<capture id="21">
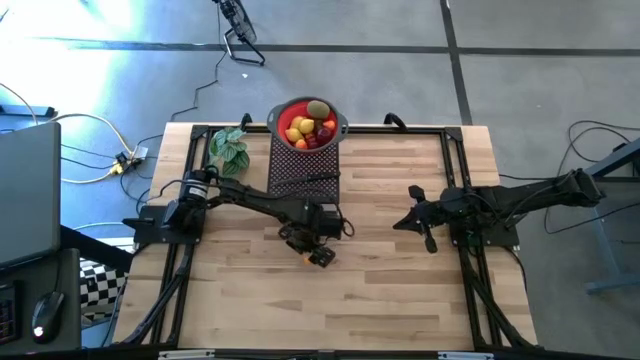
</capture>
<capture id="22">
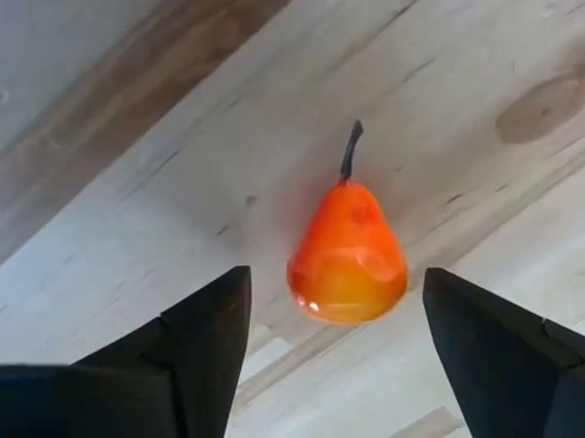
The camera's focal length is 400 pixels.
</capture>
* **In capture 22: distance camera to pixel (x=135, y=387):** 2 in.
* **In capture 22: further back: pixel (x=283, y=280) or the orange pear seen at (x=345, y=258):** Pixel (x=283, y=280).
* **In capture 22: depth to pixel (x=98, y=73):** 3 in.
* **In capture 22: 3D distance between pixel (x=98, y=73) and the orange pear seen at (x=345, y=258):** 3 in.
